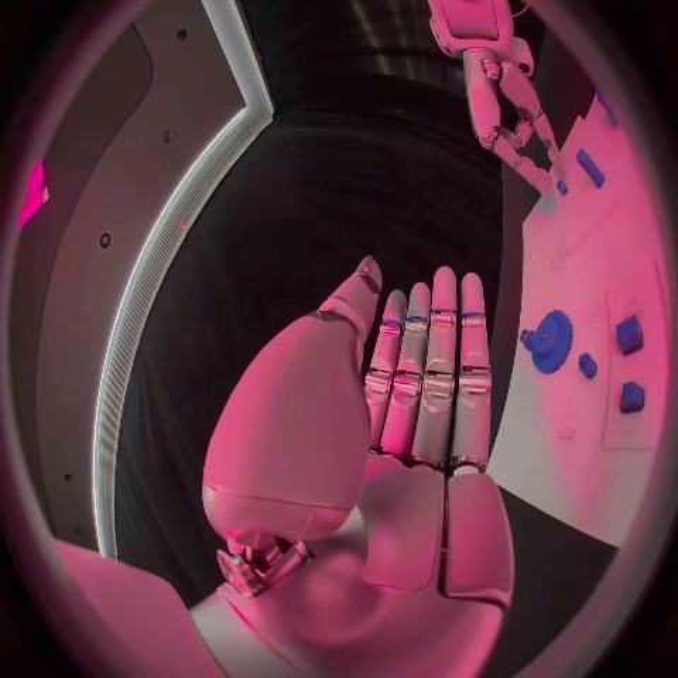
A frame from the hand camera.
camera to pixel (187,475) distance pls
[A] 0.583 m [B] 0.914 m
[A]
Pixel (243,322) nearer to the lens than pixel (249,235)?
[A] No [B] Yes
[B]
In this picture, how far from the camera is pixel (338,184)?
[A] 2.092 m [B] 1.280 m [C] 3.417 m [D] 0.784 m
[D]
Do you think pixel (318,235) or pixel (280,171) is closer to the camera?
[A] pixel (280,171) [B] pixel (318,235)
[B]
